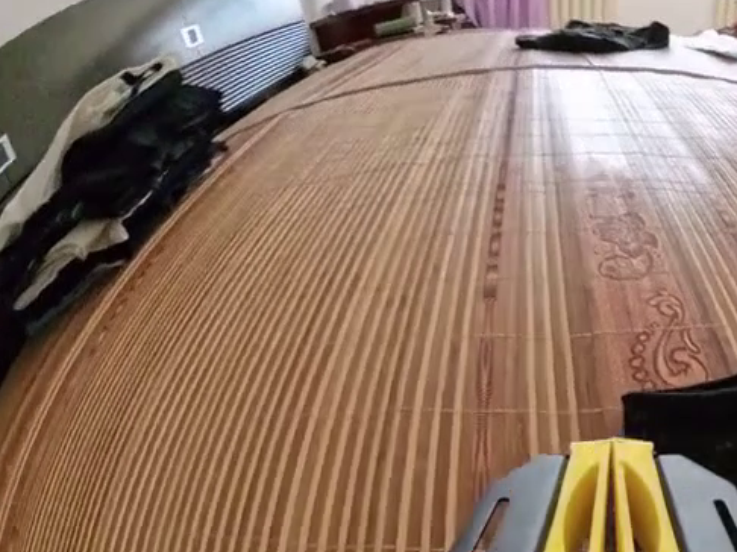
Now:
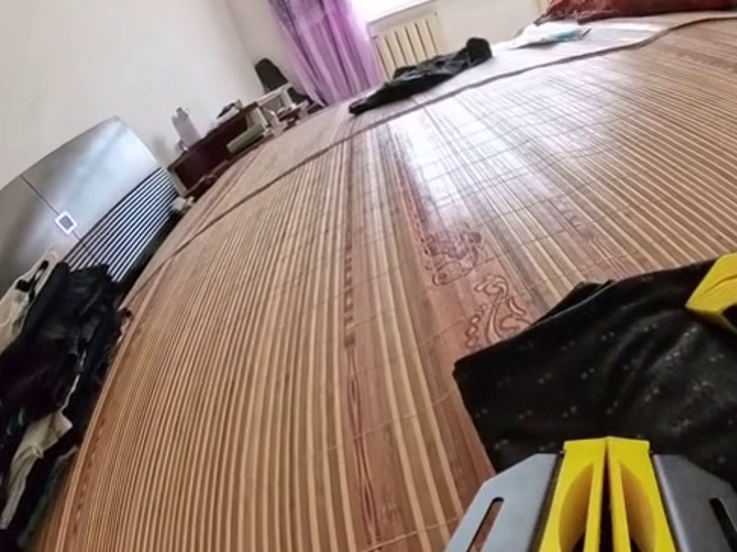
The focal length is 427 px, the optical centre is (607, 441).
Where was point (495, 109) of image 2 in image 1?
[677, 106]
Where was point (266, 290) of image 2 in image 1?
[394, 190]
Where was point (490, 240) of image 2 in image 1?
[668, 251]
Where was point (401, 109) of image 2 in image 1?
[573, 63]
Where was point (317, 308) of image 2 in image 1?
[455, 238]
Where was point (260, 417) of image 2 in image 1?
[358, 332]
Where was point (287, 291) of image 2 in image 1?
[419, 202]
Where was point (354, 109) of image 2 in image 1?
[520, 43]
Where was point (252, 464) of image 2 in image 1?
[336, 384]
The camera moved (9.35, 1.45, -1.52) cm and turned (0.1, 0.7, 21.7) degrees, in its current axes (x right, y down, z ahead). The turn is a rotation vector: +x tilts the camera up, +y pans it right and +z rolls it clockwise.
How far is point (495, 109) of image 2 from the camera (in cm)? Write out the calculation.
In image 1: (677, 106)
Lens distortion: too large to triangulate
Depth by eye ≈ 62.0 cm
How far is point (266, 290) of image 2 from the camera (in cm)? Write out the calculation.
In image 1: (394, 190)
Lens distortion: too large to triangulate
Depth by eye ≈ 41.9 cm
